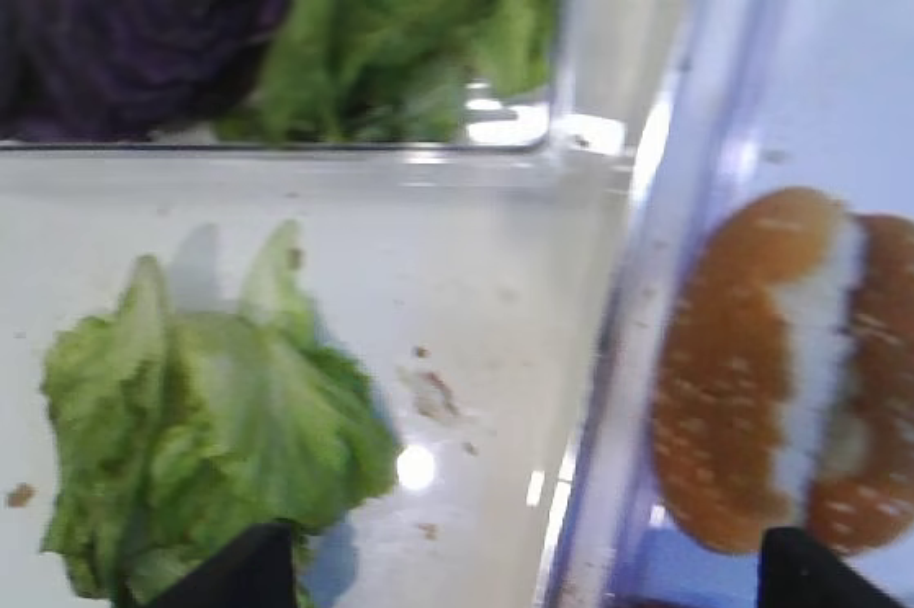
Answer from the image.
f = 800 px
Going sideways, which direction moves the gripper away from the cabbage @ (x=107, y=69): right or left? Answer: right
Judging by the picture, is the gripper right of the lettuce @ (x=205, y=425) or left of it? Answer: right
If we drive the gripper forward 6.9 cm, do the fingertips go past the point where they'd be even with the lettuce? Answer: no
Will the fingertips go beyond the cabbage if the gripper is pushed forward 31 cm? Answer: yes
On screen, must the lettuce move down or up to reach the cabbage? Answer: up
